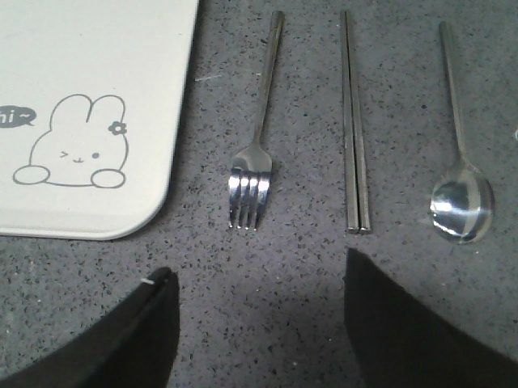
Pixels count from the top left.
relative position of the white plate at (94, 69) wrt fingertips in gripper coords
left 120 mm, up 48 mm and forward 197 mm
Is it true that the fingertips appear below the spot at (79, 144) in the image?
yes
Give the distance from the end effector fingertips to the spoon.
approximately 178 mm
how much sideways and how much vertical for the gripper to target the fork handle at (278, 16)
right 12 mm and up 84 mm
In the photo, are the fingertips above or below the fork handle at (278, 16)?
below
